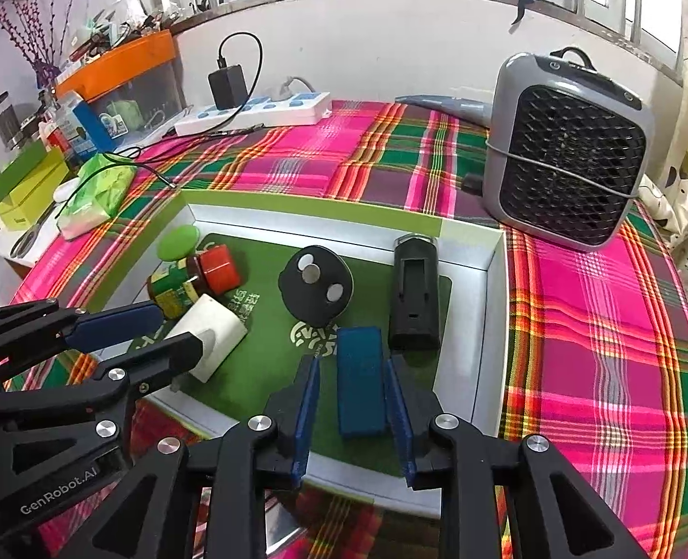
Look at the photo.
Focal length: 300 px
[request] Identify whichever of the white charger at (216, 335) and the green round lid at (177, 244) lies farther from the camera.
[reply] The green round lid is the more distant one.
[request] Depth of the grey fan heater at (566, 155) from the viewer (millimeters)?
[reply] 138 millimeters from the camera.
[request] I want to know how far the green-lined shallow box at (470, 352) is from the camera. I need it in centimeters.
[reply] Its depth is about 14.6 centimeters.
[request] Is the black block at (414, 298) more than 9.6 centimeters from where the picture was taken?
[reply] yes
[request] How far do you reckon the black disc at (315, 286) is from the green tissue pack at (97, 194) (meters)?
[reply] Straight line: 0.300 meters.
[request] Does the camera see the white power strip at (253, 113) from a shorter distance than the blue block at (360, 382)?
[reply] no
